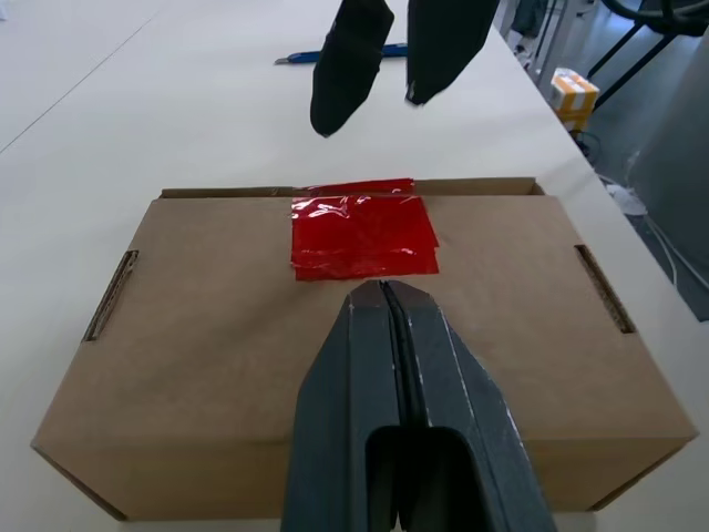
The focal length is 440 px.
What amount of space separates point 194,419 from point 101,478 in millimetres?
31

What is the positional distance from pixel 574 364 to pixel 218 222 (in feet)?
0.36

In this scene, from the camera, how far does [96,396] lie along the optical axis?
0.320ft

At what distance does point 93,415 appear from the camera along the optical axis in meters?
0.09

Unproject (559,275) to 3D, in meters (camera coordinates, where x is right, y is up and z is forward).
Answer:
(0.057, -0.002, 0.122)

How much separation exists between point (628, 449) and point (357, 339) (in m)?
0.07

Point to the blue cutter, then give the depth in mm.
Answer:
(297, 58), 386 mm

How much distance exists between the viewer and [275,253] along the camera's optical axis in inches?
5.08

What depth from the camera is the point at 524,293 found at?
0.12 metres

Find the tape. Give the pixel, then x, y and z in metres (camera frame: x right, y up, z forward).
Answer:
(363, 236), at (0.003, 0.010, 0.133)

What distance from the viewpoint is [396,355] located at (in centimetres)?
6.6

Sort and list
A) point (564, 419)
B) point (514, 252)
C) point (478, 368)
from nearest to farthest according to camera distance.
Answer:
1. point (478, 368)
2. point (564, 419)
3. point (514, 252)

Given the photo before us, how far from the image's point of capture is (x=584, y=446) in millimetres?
92

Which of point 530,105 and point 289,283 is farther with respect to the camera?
point 530,105

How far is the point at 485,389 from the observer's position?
0.204 feet

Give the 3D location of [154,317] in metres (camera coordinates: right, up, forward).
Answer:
(-0.052, -0.013, 0.113)

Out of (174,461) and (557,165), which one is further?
(557,165)

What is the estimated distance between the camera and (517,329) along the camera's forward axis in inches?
4.26

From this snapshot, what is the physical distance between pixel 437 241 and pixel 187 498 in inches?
3.83
